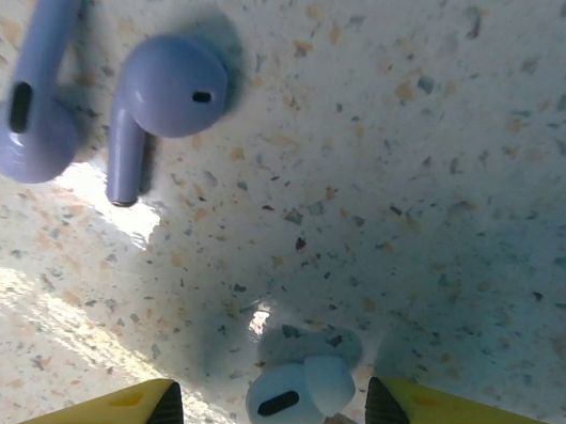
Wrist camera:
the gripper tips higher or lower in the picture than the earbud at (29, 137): lower
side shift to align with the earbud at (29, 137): 1.6 in to the left
